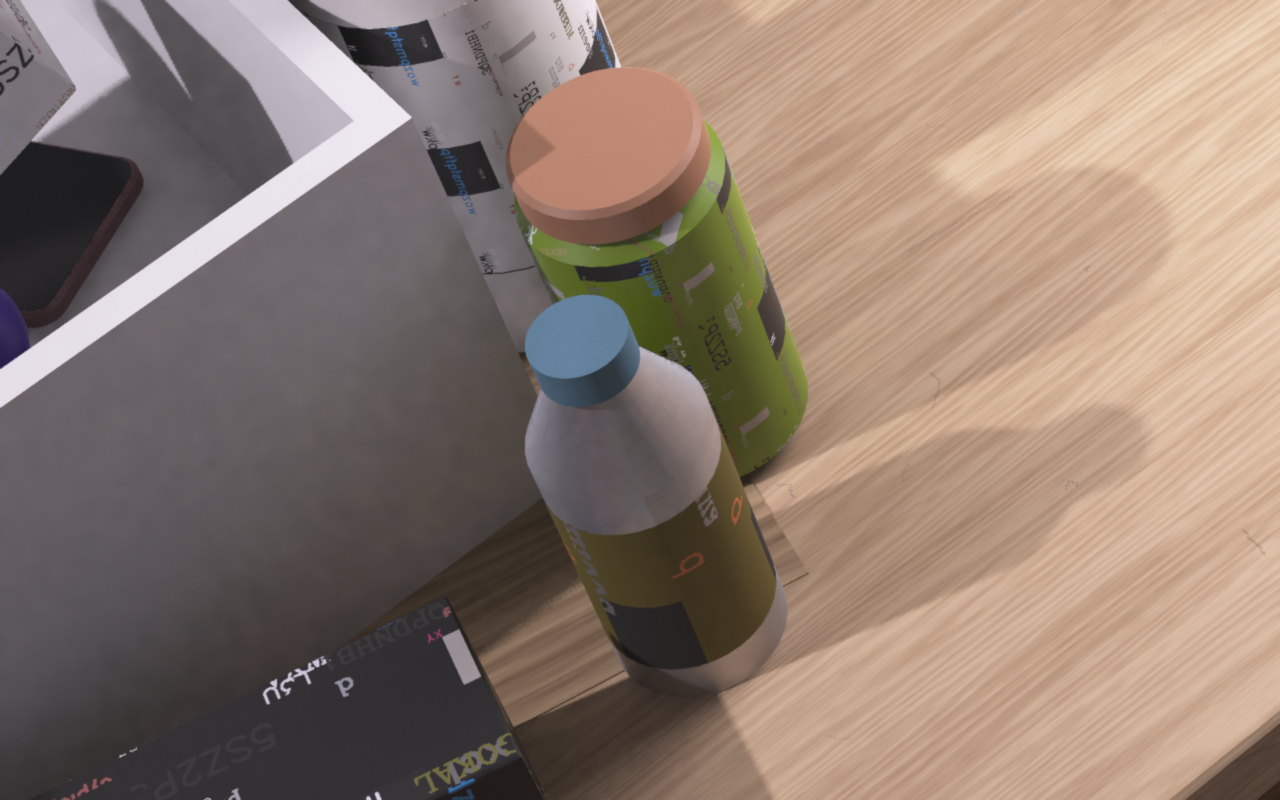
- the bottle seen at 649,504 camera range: 1.11 meters
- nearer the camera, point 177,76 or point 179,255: point 179,255
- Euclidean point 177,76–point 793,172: 0.21 meters
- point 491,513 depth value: 1.24 meters
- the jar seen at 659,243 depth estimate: 1.14 meters
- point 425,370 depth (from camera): 1.19 meters
